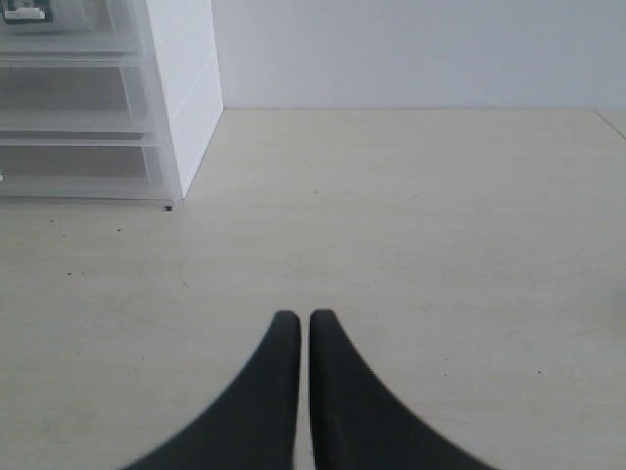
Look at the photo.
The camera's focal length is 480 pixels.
> How far does the camera sit from pixel 453,108?
67 cm
> How do pixel 82,425 and pixel 72,216 compare, which is closer to the camera?
pixel 82,425
> Range to pixel 177,56?
46 cm
> does pixel 122,201 sit further than 100 cm away from the lens
nope
> What is the distance between the camera and pixel 352,197?
50 cm
